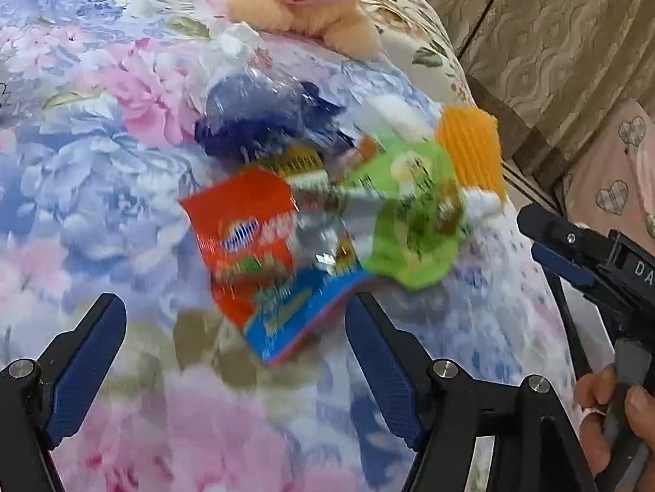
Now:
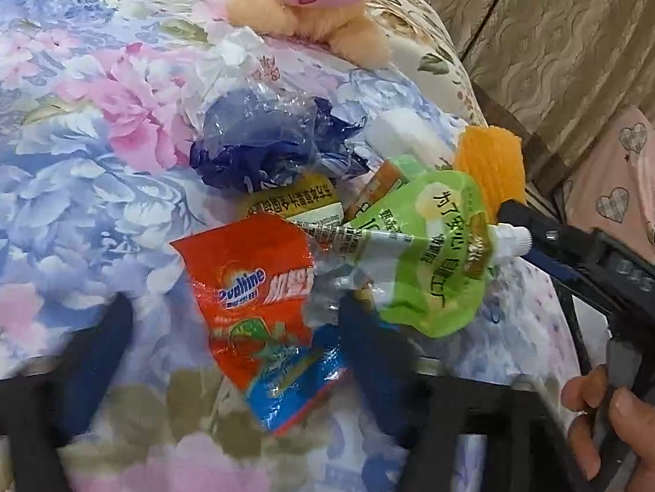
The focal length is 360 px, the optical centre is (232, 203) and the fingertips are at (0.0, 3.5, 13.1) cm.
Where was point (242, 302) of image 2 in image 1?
[239, 248]
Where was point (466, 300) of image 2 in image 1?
[440, 256]
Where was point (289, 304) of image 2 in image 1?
[278, 245]
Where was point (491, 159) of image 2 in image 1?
[466, 134]
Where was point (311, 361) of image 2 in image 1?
[301, 302]
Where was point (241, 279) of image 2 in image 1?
[238, 229]
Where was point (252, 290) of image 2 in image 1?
[247, 237]
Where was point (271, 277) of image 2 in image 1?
[263, 224]
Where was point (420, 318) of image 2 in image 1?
[397, 269]
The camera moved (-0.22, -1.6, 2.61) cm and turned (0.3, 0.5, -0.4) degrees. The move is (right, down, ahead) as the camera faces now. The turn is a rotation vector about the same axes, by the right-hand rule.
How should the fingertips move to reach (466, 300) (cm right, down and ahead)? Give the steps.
In image 1: (440, 256)
Lens distortion: too large to triangulate
Depth ≈ 13.7 cm
Right of the camera ≈ 10.9 cm
Down from the camera ≈ 4.5 cm
From the fingertips = (right, down, depth) − fingertips = (10.9, 4.5, 13.7) − (0.0, 3.5, 13.1) = (10.9, 1.0, 0.6) cm
Between the fingers? no
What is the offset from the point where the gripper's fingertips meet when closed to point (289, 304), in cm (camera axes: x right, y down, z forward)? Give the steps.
In image 1: (278, 245)
Lens distortion: small
Without the rotation = (278, 245) rotated by (-0.3, -0.5, 0.4) degrees = (275, 247)
Shift in y = 247 − 304 = -57 px
Pixels from centre = 247 − 203 = 44 px
Depth = (focal length × move down − pixels from centre × move ahead) ÷ shift = (360 × (-1.6) − 44 × 2.61) ÷ (-57) = (-576 − 114.84) ÷ (-57) = -690.84 ÷ (-57) = 12.1 cm
Right of the camera = (x − centre x) × depth ÷ focal length = (289 − 232) × 12.1 ÷ 360 = 1.9 cm
Down from the camera = (y − centre y) × depth ÷ focal length = (304 − 203) × 12.1 ÷ 360 = 3.4 cm
From the fingertips = (right, down, depth) − fingertips = (1.9, 3.4, 12.1) − (0.0, 3.5, 13.1) = (1.9, -0.1, -1.0) cm
Between the fingers? maybe
